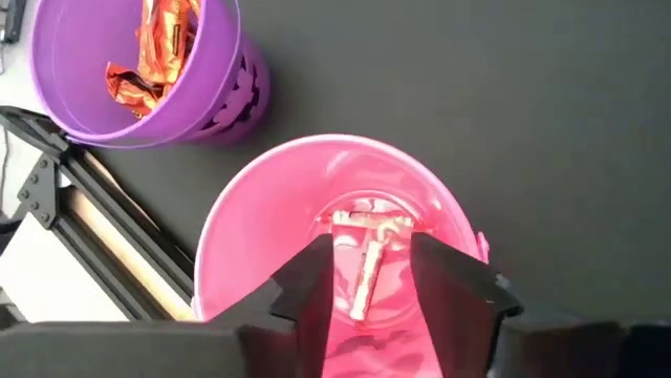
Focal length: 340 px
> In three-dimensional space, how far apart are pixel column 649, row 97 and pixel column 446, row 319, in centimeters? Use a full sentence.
Between pixel column 649, row 97 and pixel column 446, row 319, the distance is 27.0 cm.
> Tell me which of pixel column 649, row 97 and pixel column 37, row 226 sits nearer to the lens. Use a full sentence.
In the comparison between pixel column 649, row 97 and pixel column 37, row 226, the closer to the camera is pixel column 649, row 97.
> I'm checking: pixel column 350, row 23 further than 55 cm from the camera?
No.
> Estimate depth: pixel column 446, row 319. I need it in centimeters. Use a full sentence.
Pixel column 446, row 319 appears at a camera distance of 7.9 cm.
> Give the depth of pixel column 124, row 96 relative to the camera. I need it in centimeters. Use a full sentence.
Pixel column 124, row 96 is at a depth of 26.4 cm.
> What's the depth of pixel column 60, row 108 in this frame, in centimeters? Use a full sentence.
Along the camera's viewing axis, pixel column 60, row 108 is 23.5 cm out.
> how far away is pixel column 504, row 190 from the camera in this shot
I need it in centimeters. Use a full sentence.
Seen from the camera, pixel column 504, row 190 lies at a depth of 25.7 cm.
